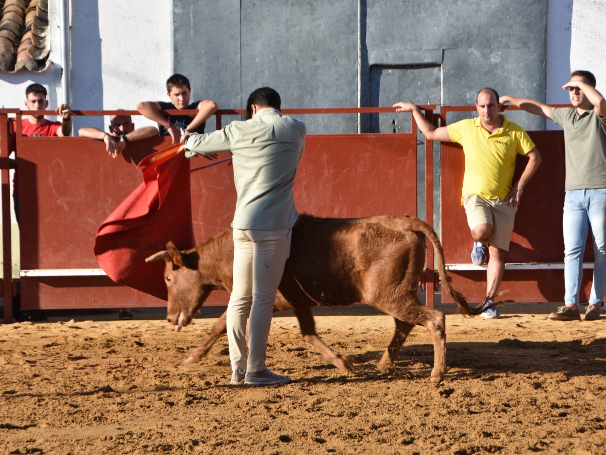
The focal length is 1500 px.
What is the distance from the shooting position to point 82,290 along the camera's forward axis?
50.8 ft

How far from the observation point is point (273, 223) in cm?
980

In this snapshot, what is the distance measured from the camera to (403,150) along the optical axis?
15.6 meters

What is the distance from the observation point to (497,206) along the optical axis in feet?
47.7

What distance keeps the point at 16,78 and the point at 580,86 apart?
32.5 feet

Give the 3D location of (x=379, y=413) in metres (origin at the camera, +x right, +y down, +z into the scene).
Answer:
(0.45, 1.09, 8.82)

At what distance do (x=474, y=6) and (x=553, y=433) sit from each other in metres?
13.8

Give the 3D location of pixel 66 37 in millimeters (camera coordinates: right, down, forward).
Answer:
(-3327, -2670, 21201)

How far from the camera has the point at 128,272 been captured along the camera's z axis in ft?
41.3

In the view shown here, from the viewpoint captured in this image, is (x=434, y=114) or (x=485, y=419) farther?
(x=434, y=114)

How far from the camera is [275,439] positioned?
25.8 ft

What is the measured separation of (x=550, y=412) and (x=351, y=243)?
2.43 meters

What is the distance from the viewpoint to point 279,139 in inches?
384

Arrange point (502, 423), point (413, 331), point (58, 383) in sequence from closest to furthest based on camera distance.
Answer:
point (502, 423) < point (58, 383) < point (413, 331)

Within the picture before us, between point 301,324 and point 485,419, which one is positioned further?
point 301,324

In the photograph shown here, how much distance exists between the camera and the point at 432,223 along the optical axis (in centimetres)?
1480

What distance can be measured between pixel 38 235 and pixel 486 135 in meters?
4.68

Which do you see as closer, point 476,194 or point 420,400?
point 420,400

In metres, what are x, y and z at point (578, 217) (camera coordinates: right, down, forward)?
(2.68, -0.10, 14.62)

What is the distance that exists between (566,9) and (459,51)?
62.8 inches

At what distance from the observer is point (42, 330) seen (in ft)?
47.9

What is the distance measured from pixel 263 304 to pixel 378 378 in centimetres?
119

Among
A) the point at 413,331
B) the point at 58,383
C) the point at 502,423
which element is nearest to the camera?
the point at 502,423
